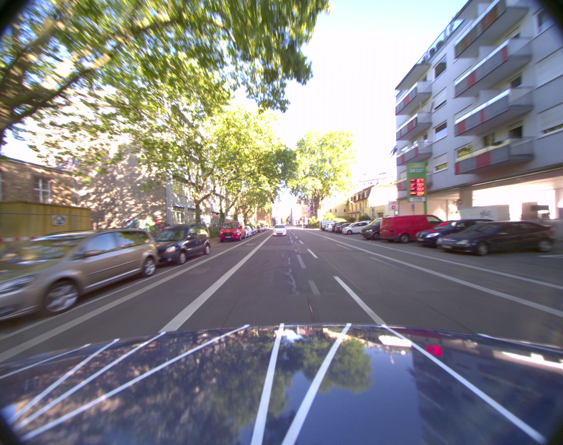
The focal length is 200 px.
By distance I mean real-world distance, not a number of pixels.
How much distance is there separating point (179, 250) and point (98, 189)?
75.9 feet

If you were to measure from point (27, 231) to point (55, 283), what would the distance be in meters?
8.82

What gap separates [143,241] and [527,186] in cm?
2456

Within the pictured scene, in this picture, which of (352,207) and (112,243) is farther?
(352,207)

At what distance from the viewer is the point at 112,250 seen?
5.20 metres

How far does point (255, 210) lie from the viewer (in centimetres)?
6127

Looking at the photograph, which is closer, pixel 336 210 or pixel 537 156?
pixel 537 156

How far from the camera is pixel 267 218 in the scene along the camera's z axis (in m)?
72.1

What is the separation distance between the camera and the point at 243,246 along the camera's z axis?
1556 centimetres

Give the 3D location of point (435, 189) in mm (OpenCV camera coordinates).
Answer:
(14189, -3234, 18371)

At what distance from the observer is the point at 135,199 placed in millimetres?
22938

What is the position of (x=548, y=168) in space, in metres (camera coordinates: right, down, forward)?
(13.54, -2.87, 10.08)

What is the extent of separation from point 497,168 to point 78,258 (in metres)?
20.7

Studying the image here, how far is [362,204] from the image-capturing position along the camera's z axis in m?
59.0

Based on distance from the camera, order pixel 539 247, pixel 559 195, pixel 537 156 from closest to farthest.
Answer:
pixel 539 247
pixel 537 156
pixel 559 195

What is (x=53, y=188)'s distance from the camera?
67.5ft

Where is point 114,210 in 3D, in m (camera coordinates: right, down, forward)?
(-19.55, -1.71, 22.99)

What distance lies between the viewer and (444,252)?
33.0 ft

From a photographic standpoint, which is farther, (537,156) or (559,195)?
(559,195)

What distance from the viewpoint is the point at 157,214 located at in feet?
75.3

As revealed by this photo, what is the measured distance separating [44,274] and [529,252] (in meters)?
16.6

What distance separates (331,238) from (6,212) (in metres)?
19.8

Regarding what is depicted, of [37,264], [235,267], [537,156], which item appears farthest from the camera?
[537,156]
